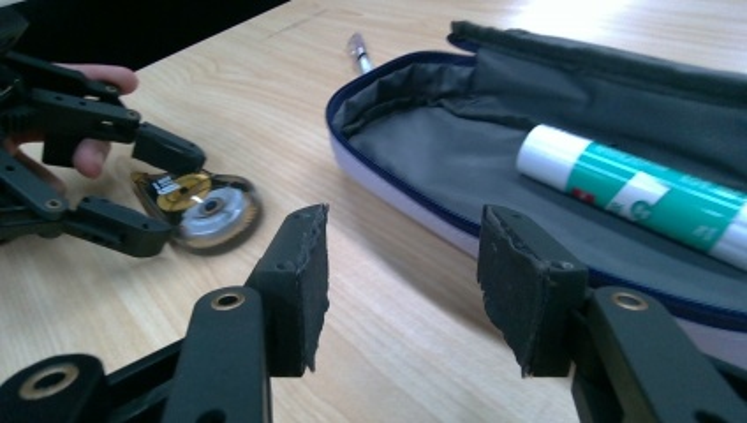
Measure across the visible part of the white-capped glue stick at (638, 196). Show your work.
True size ≈ 2.5 cm
Edge pixels: (629, 219), (653, 162)
Size in the image = √((653 - 629)² + (219 - 162)²) = 62 px
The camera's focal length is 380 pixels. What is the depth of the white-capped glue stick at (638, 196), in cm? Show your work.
Depth = focal length × true size / size in the image = 380 × 2.5 / 62 = 15.3 cm
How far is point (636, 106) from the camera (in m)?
0.179
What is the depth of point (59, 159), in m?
0.217
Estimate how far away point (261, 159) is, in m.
0.251
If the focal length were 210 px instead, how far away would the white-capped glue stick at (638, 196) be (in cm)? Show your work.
Depth = focal length × true size / size in the image = 210 × 2.5 / 62 = 8.5 cm
